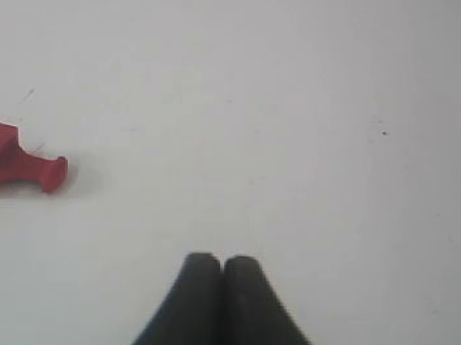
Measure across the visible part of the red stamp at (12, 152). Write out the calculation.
Actual span ≈ 3.5 cm
Edges: (12, 125), (12, 184)
Span in pixels = 184 - 125 = 59 px
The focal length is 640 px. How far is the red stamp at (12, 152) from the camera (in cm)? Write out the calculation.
Distance = focal length · actual span / span in pixels = 640 · 3.5 / 59 = 38.0 cm
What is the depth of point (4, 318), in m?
0.301
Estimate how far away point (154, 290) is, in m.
0.313
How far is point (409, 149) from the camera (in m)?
0.398
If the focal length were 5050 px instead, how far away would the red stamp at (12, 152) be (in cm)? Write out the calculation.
Distance = focal length · actual span / span in pixels = 5050 · 3.5 / 59 = 299.6 cm
